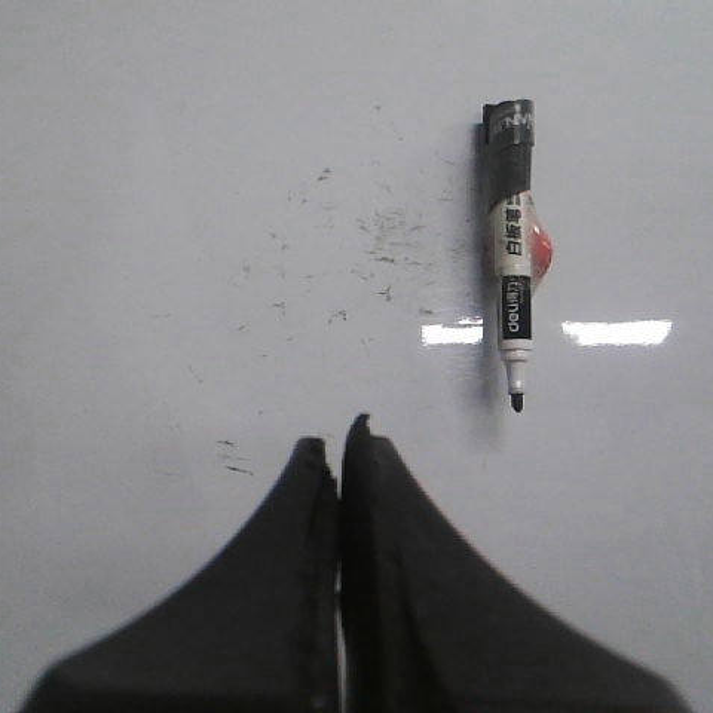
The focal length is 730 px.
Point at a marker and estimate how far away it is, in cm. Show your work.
Position in the image: (510, 119)
Edges: (508, 102), (528, 358)
Size in pixels = √((528 − 508)² + (358 − 102)²) = 257 px
True size ≈ 11.5 cm
Distance = focal length × true size ÷ size in pixels = 730 × 11.5 ÷ 257 = 32.7 cm
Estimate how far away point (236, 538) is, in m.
0.089
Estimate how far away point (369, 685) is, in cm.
7.2
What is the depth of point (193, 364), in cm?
35.5
